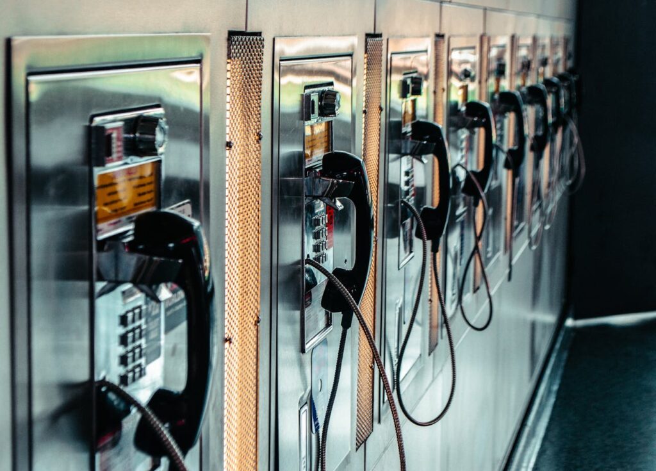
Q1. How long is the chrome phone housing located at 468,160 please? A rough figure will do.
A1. About 0.5 m.

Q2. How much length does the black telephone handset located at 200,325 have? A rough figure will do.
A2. About 0.2 m.

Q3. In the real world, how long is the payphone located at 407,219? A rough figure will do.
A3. About 0.6 m.

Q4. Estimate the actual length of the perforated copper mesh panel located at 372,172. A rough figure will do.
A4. About 0.5 m.

